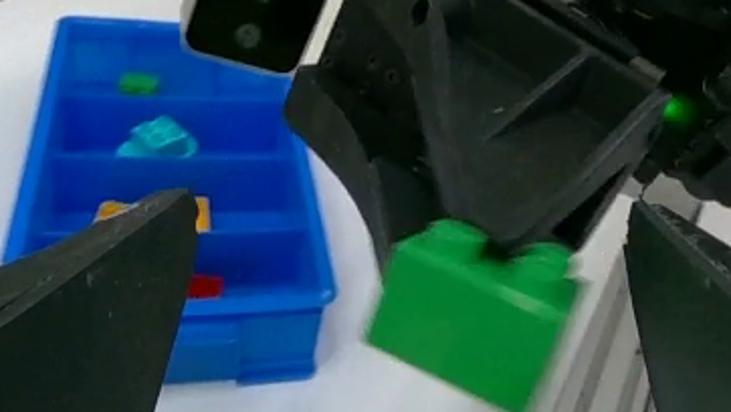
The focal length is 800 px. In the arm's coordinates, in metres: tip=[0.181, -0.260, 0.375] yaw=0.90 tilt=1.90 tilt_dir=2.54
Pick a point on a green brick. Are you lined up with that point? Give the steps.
Green brick: at (481, 322)
Going straight down, the gripper lands: below the picture
Error right in the picture ≈ 0.015 m
Error up in the picture ≈ -0.021 m, after correcting for the viewing angle (in raw pixels, the point is above the landing spot)
Picture right, in the arm's axes = (cos(yaw), sin(yaw)) = (cos(0.90), sin(0.90)) = (0.622, 0.783)
Picture up, in the arm's axes = (-sin(yaw), cos(yaw)) = (-0.783, 0.622)
Move = error right · picture right + error up · picture up = 0.015 · (0.622, 0.783) + (-0.021) · (-0.783, 0.622) = (0.026, -0.001) m
Target = tip + move = (0.181, -0.260) + (0.026, -0.001) = (0.207, -0.261) m
Distance to move = √(0.026² + (-0.001)²) = 0.026 m
Lined up (within 0.02 m)? 0.026 ≥ 0.02, so no
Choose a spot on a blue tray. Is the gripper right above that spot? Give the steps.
Blue tray: at (251, 334)
Going straight down, the gripper lands: below the picture
Error right in the picture ≈ -0.052 m
Error up in the picture ≈ 0.239 m
Picture right, in the arm's axes = (cos(yaw), sin(yaw)) = (cos(0.90), sin(0.90)) = (0.622, 0.783)
Picture up, in the arm's axes = (-sin(yaw), cos(yaw)) = (-0.783, 0.622)
Move = error right · picture right + error up · picture up = -0.052 · (0.622, 0.783) + 0.239 · (-0.783, 0.622) = (-0.219, 0.108) m
Target = tip + move = (0.181, -0.260) + (-0.219, 0.108) = (-0.038, -0.152) m
Distance to move = √((-0.219)² + 0.108²) = 0.244 m
Lined up (within 0.02 m)? 0.244 ≥ 0.02, so no
